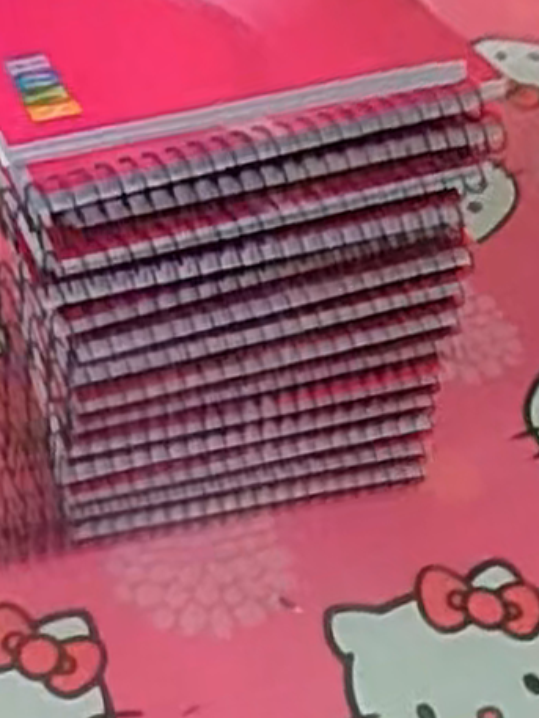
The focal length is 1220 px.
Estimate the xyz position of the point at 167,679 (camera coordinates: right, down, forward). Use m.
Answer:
(-0.033, 0.102, 0.384)

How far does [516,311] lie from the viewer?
0.524 meters

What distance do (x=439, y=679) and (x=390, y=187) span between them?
0.159 m

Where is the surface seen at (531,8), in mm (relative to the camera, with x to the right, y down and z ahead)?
(163, -217, 767)

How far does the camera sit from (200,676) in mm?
387

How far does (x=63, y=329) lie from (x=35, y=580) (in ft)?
0.354

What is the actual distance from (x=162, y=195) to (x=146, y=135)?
16 millimetres

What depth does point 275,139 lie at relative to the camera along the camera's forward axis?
32.6 cm

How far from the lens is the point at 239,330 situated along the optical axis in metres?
0.372

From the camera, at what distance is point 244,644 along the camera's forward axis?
0.399 m

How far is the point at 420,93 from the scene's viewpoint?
34.3cm

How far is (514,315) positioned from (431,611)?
0.161 m

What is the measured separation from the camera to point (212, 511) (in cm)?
42.8

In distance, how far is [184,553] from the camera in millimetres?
421

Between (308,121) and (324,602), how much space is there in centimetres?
16.7

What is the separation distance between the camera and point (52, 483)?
39.1 centimetres

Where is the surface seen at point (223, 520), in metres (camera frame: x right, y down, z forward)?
(-0.016, 0.058, 0.431)
